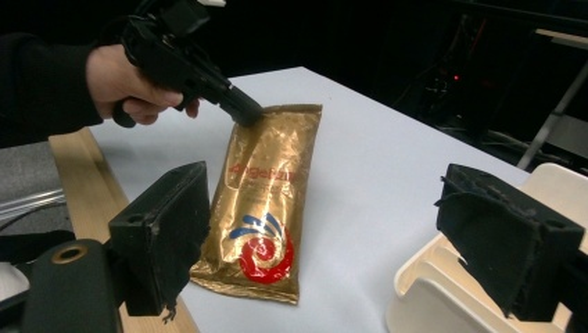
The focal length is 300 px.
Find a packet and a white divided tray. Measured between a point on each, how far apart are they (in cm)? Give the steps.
Packet: at (246, 267), depth ≈ 24.8 cm
White divided tray: at (444, 303), depth ≈ 17.0 cm
Difference in the image plane ≈ 12.5 cm
Depth difference = 24.8 - 17.0 = 7.8 cm
Straight-line distance = √(difference in the image plane² + depth difference²) = √(12.5² + 7.8²) = 14.7 cm
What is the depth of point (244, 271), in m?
0.25
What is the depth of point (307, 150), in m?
0.30
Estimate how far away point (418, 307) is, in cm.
19.1
